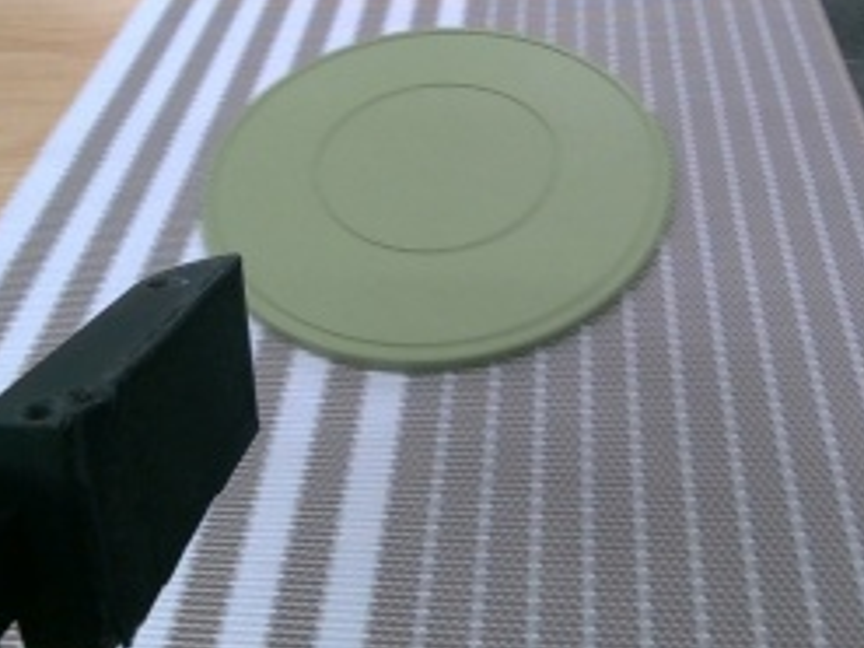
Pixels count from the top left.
To look directly at the placemat at [627, 499], should a person sharing the camera's viewpoint turn right or left?
right
Would the centre of the photo get closer to the placemat at [627, 499] if the placemat at [627, 499] were nudged slightly rightward?
no
